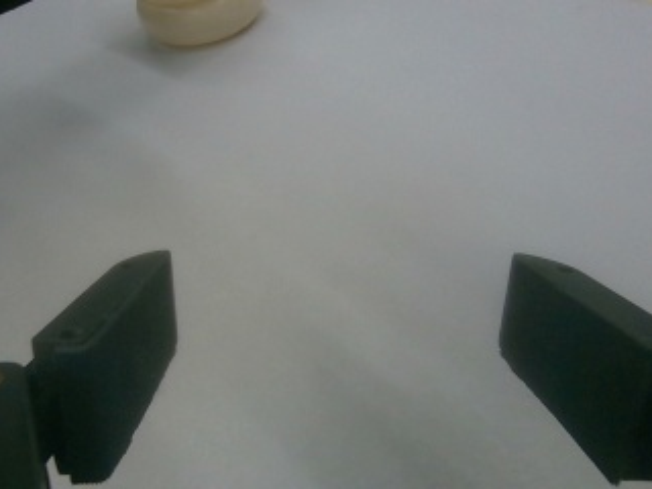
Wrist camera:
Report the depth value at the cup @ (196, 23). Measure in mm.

324 millimetres.

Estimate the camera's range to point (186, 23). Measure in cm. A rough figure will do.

32 centimetres.

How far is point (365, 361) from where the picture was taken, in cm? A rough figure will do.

17 centimetres.

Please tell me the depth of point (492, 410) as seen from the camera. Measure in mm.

154 millimetres.

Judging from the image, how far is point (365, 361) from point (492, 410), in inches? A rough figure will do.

2 inches.

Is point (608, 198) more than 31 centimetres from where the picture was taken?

No.

